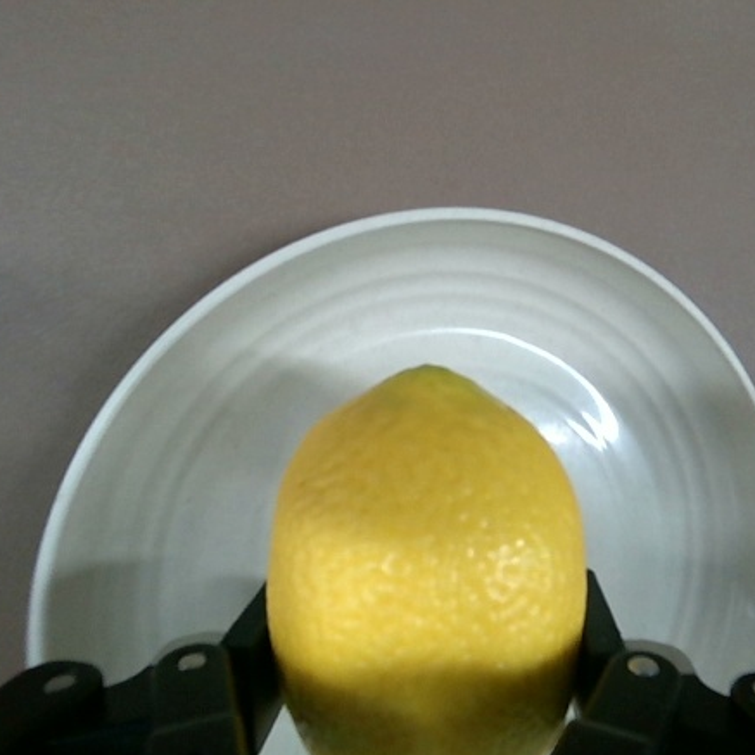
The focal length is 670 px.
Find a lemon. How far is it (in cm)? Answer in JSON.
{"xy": [427, 569], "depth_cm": 10.4}
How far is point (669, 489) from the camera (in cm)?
20.4
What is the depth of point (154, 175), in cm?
16.4
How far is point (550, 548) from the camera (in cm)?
11.3
